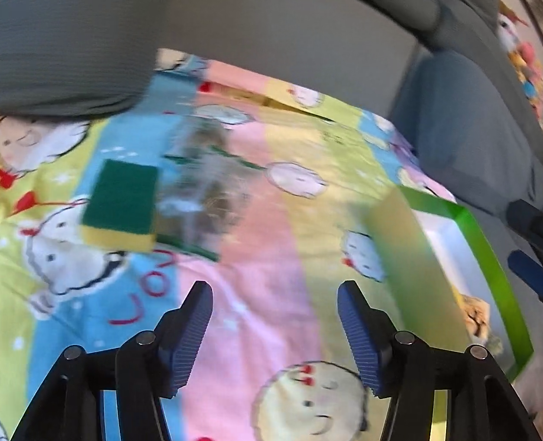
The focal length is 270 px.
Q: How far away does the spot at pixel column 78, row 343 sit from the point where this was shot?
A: 14.3 cm
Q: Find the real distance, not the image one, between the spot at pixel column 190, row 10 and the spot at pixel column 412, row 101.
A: 58.8 cm
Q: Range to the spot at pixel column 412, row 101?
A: 59.9 cm
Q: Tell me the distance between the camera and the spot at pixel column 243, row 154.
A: 35.6 cm
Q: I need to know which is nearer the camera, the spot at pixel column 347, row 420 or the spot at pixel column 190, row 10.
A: the spot at pixel column 347, row 420
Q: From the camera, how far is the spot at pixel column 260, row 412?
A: 15.9 cm
